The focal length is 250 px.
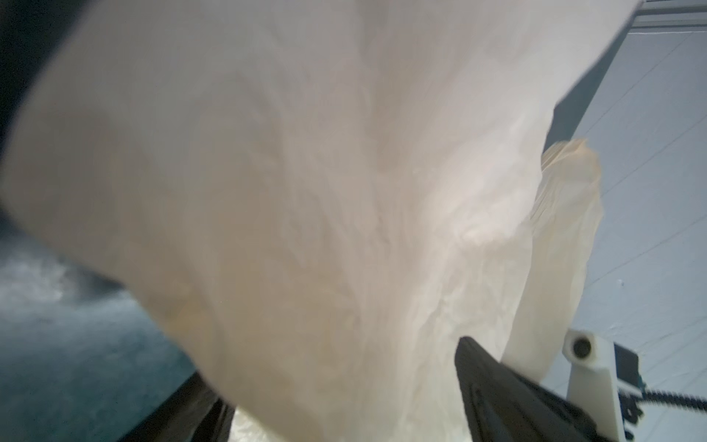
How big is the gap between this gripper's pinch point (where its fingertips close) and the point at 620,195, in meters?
0.56

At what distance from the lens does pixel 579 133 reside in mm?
457

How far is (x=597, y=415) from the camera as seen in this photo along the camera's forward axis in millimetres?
226

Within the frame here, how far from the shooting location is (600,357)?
0.24 meters

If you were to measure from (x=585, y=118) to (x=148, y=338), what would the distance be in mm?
658

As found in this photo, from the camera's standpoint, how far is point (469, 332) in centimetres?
20.4

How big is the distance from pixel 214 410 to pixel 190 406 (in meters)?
0.02

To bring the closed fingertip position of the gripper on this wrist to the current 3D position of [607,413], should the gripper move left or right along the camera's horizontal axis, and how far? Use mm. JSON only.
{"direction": "right", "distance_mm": 229}

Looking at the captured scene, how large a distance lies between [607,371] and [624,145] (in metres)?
0.38

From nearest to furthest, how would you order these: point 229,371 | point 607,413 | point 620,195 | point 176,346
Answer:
point 229,371
point 176,346
point 607,413
point 620,195

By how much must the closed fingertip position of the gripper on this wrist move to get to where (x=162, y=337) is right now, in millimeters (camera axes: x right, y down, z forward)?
(-80, -2, 10)

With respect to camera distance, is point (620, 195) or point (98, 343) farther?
point (620, 195)

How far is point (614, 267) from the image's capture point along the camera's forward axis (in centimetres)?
41.6

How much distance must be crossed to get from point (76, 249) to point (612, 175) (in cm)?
64.3

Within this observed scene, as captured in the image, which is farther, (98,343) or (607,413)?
(607,413)

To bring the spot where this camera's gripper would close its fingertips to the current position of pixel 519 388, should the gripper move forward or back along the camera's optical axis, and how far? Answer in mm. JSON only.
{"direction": "back", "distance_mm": 26}

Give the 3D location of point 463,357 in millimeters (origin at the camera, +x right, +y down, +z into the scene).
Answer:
(43, 50, 95)

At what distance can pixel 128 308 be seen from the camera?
0.302 ft

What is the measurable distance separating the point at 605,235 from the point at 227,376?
0.59m

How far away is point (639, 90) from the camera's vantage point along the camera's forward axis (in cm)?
41.2

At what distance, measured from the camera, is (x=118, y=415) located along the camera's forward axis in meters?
0.11

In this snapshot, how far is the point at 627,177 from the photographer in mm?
412

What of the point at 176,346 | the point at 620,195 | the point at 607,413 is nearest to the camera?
the point at 176,346

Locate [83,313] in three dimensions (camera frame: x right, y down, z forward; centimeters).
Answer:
(-9.1, 3.1, 8.4)

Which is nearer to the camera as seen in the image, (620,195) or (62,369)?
(62,369)

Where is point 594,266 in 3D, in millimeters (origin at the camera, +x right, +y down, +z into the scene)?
(426, 81, 432)

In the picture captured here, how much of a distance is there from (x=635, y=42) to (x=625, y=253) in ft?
1.09
